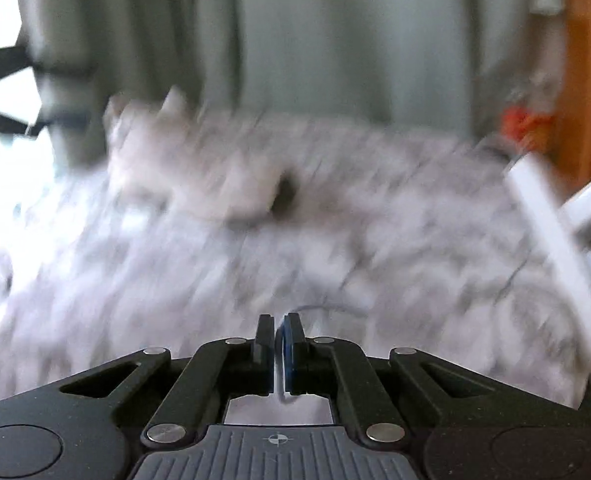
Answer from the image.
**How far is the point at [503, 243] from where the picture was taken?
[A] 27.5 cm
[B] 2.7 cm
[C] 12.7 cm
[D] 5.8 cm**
A

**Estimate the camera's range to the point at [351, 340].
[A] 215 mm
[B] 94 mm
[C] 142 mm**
A

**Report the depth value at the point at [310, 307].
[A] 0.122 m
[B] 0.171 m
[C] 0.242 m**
C

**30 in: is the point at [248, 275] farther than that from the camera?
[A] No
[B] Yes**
A

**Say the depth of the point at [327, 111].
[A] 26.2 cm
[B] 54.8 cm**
B

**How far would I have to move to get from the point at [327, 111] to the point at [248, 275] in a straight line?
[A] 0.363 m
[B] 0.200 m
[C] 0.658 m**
A

